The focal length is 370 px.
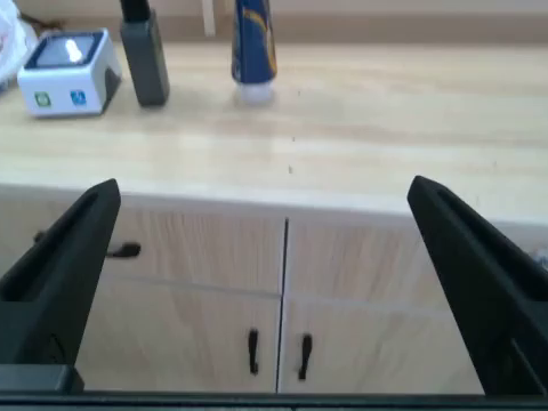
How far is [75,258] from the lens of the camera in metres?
0.085

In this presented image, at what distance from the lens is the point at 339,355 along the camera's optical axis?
57.8 cm

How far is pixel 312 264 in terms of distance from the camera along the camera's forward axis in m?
0.410

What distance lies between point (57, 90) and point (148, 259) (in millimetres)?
233

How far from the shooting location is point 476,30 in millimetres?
608

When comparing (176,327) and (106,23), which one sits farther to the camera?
(106,23)

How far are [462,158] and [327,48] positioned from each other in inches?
11.02

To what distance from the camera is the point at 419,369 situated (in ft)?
1.915

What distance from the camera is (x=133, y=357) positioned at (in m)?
0.716

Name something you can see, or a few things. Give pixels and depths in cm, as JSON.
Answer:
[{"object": "bottle", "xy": [144, 63], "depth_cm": 43.0}, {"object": "tube", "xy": [252, 46], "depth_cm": 40.9}]

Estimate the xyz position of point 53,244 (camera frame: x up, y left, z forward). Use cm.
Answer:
(-1.0, 5.4, 8.7)

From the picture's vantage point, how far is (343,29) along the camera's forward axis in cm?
62.4

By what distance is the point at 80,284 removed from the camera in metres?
0.087

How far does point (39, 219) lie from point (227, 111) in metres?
0.254

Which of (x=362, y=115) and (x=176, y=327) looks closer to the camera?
(x=362, y=115)

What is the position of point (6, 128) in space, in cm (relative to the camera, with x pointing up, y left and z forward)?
(9.7, 33.8, 44.4)

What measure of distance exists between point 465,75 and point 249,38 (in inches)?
11.88

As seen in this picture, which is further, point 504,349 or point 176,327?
point 176,327
